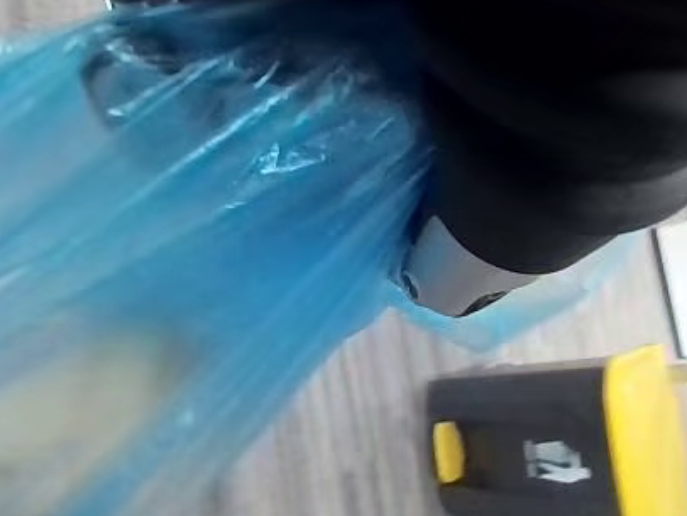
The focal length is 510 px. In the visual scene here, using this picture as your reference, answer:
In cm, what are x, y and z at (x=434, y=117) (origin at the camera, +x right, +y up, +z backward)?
(1.2, 1.8, -6.5)

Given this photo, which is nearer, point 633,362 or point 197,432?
point 197,432

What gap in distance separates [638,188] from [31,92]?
8.1cm

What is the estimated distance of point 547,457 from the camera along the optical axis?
1.018 m

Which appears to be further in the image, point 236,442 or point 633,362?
point 633,362

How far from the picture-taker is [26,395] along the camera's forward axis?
0.309 ft

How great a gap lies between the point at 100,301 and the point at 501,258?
0.212 ft

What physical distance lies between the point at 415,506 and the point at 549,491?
267 mm

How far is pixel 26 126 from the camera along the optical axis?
0.075 m

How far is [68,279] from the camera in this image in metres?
0.085

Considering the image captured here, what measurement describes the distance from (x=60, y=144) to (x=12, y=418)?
50mm

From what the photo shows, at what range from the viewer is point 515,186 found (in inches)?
2.45

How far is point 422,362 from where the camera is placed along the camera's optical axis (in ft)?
3.787

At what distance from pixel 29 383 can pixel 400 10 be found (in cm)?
8.5

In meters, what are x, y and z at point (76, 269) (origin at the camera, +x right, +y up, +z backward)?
(-0.041, -0.002, -0.084)

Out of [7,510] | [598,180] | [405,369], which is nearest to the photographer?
[598,180]

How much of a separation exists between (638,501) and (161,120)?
105.1cm

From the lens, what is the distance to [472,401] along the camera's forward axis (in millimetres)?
1148

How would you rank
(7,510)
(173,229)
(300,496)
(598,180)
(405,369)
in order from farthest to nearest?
(405,369) → (300,496) → (7,510) → (173,229) → (598,180)

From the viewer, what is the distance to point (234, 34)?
73 millimetres

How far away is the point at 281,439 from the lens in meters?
0.871

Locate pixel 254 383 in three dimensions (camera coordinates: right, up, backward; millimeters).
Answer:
(-16, -23, -99)

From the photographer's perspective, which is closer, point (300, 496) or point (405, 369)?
point (300, 496)
